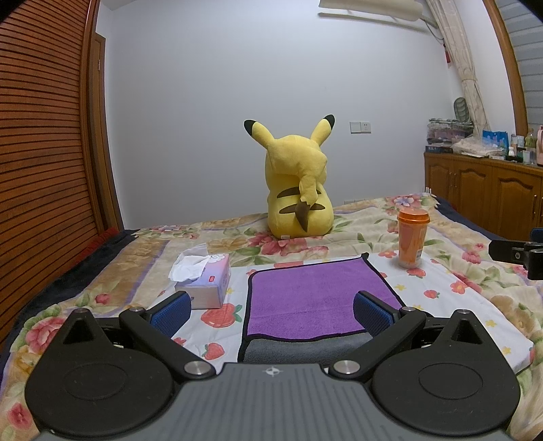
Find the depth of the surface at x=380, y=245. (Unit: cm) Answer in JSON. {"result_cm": 73.5}
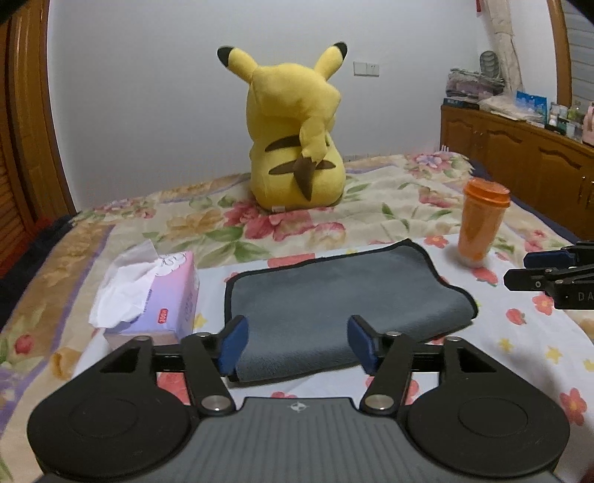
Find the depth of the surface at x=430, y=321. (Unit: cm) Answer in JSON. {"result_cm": 28.7}
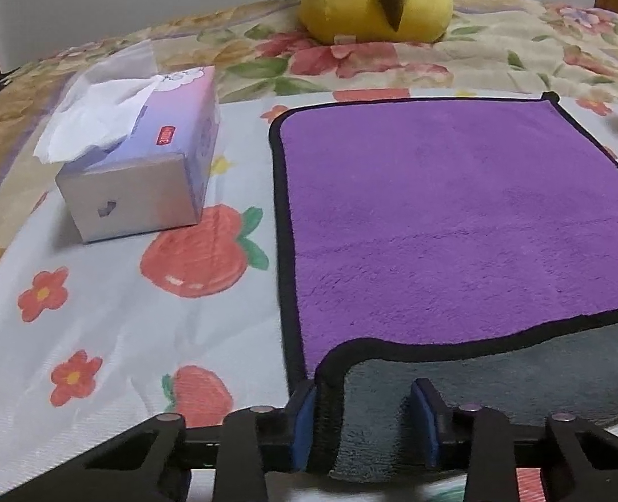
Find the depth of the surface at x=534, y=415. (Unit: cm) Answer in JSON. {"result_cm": 14.2}
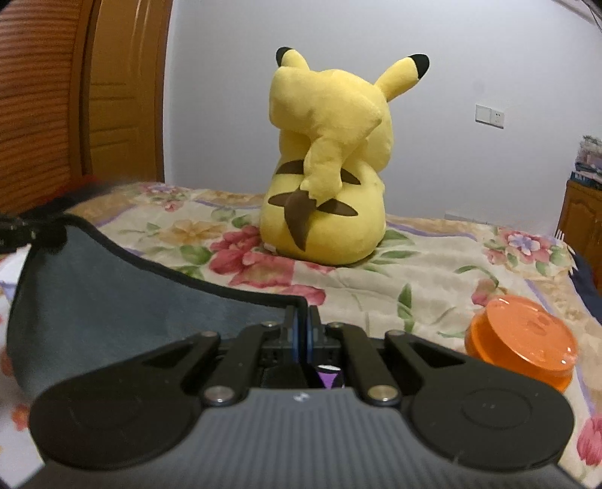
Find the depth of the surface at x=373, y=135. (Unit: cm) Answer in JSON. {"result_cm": 44.9}
